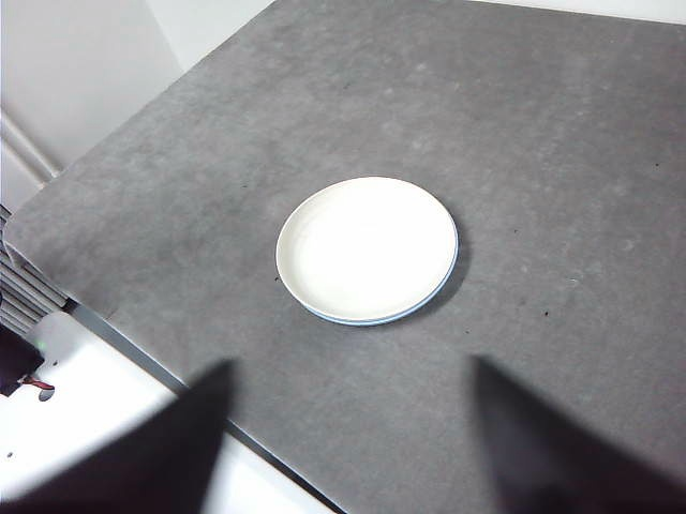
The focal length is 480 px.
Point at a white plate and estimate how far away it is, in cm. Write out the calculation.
Pixel: (368, 246)
Edges: (308, 308), (425, 192)
Size in the image = √((425 - 308)² + (308 - 192)²) = 165 px
Actual size ≈ 19.4 cm
Depth = focal length × actual size / size in the image = 480 × 19.4 / 165 = 56.4 cm
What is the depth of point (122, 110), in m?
1.477
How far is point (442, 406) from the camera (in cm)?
44.3
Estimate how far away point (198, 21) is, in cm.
135.1
